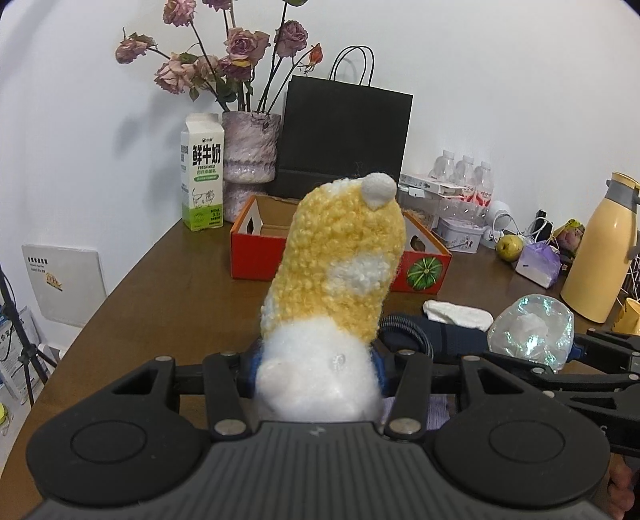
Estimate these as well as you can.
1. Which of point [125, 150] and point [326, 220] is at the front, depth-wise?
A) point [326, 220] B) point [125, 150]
A
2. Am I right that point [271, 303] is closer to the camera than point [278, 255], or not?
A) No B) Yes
B
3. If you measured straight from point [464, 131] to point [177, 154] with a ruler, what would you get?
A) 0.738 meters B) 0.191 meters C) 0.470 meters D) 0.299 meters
A
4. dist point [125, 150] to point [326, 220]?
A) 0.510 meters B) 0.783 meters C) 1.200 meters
B
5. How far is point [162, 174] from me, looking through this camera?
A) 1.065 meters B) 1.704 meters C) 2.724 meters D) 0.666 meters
D
